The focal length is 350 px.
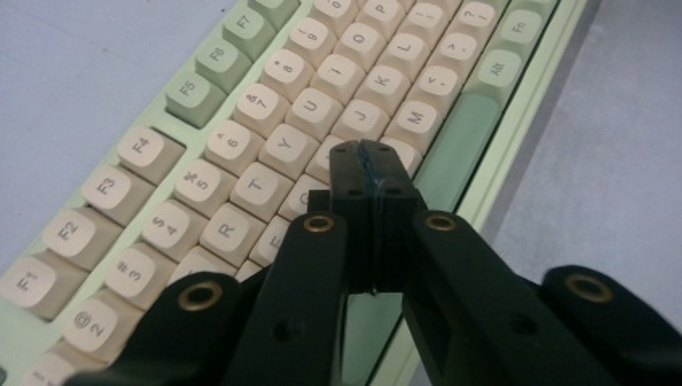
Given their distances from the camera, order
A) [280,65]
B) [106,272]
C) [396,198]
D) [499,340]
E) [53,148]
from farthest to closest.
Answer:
[53,148]
[280,65]
[106,272]
[396,198]
[499,340]

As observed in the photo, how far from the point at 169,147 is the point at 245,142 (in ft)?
0.10

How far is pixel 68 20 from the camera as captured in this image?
0.22 m

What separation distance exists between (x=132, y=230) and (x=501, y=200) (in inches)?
5.71

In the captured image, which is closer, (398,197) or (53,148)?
(398,197)

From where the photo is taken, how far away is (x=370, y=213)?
0.279ft

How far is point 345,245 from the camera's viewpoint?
71 mm

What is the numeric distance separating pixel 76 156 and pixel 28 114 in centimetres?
4.6

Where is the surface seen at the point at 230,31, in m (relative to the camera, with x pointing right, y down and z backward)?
(-0.045, -0.067, -0.144)

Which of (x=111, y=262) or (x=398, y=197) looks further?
(x=111, y=262)

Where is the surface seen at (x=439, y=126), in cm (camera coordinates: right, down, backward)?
(3.9, -2.6, -13.4)

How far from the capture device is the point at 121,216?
0.12 metres

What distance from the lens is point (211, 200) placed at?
12.5 centimetres

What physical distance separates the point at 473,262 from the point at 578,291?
18 millimetres

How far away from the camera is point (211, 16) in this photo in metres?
0.20

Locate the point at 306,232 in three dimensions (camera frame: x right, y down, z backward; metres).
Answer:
(-0.007, 0.008, -0.075)

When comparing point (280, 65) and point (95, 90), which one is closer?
point (280, 65)

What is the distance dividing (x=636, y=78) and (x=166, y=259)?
21.6 cm

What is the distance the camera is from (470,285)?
6.0cm

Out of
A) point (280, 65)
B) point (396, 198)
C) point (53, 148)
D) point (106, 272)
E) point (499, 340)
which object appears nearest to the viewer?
point (499, 340)

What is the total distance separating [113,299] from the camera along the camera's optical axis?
4.48 inches

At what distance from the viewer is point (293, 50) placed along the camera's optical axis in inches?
5.72

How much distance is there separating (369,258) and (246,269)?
0.05m
